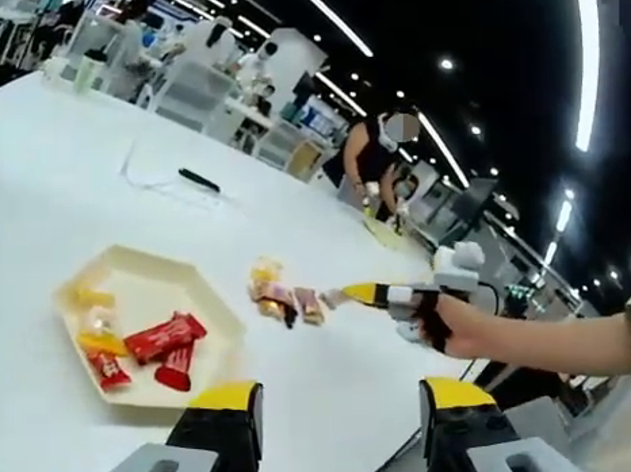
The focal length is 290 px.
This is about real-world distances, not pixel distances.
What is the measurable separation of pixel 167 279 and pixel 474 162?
5721 mm

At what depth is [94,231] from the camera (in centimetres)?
30.8

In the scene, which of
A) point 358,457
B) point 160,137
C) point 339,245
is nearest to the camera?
point 358,457

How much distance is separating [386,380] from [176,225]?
0.459 m

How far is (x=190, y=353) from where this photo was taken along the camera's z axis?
0.256 m

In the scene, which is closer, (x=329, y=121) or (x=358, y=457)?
(x=358, y=457)

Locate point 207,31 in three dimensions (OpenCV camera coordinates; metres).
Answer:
(-0.875, -1.612, 1.726)

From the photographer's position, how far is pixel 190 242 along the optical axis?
0.446 m

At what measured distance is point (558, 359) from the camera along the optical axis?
0.239m

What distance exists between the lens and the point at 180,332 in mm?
253

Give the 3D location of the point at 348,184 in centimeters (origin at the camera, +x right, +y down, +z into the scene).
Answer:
(19.7, -31.1, 170.6)

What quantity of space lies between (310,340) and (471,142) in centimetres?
528.8

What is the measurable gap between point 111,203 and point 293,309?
35.3 centimetres

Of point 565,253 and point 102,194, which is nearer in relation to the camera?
point 102,194

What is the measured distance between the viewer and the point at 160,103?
150.4 cm

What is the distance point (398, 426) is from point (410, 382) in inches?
5.69

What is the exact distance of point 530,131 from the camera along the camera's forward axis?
119.95 inches

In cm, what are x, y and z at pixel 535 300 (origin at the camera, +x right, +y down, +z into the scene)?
(411.6, 118.6, 412.8)

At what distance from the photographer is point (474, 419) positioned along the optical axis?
0.214 ft

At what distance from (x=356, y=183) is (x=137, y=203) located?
1384mm

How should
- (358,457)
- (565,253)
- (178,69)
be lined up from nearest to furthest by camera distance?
(358,457) < (178,69) < (565,253)

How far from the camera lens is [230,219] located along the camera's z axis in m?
0.612

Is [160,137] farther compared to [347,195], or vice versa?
[347,195]
